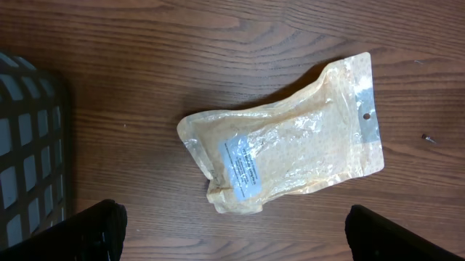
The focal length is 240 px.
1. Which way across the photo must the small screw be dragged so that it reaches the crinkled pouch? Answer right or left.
Left
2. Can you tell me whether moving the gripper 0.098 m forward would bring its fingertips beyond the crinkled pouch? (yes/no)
No
